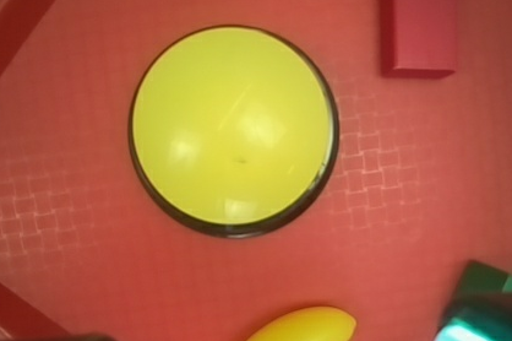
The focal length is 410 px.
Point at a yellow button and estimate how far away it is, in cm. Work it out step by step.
Position in the image: (234, 115)
Endpoints: (233, 27), (233, 236)
Size in the image = 236 - 27 = 209 px
Physical size: about 7.5 cm
Distance from the camera = focal length * physical size / size in the image = 410 * 7.5 / 209 = 14.7 cm
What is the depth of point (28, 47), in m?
0.162
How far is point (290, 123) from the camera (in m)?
0.142
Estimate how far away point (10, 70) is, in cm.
16.3
